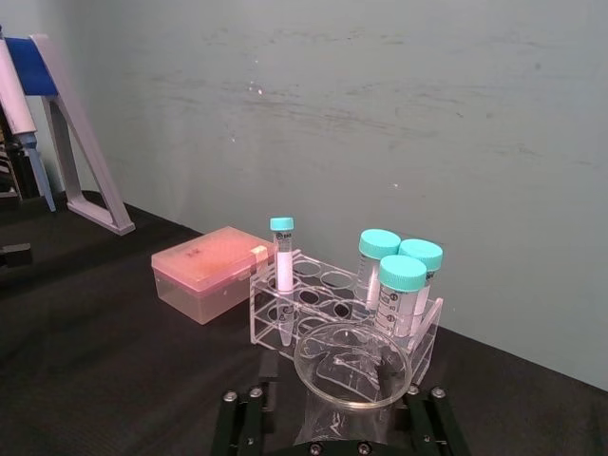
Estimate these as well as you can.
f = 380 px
- How far off is the point at (26, 317) from whoever took this picture, in cm? A rough figure will do. Answer in a sentence.
- The point at (26, 317) appears at a camera distance of 39 centimetres.
- How far off is the point at (281, 271) from whoever took this picture, in cm? A rough figure will do. Answer in a sentence.
- The point at (281, 271) appears at a camera distance of 34 centimetres.
- How far off is the point at (516, 306) from whoever took this picture, in cm? A rough figure will do. Answer in a sentence.
- The point at (516, 306) appears at a camera distance of 63 centimetres.
- How far off is the point at (111, 268) from whoever took this picture, in cm? A rough figure will do. Answer in a sentence.
- The point at (111, 268) appears at a camera distance of 48 centimetres.
- How far off is the point at (283, 420) from whoever took this picture, in cm? A rough figure will do. Answer in a sentence.
- The point at (283, 420) appears at a camera distance of 29 centimetres.
- How far off is the point at (386, 194) from whoever took this picture, in cm? A rough figure will do. Answer in a sentence.
- The point at (386, 194) appears at a camera distance of 70 centimetres.
- Distance of the point at (103, 172) from the lens, in cm? A rough figure will do. Answer in a sentence.
- From the lens, the point at (103, 172) is about 55 centimetres away.
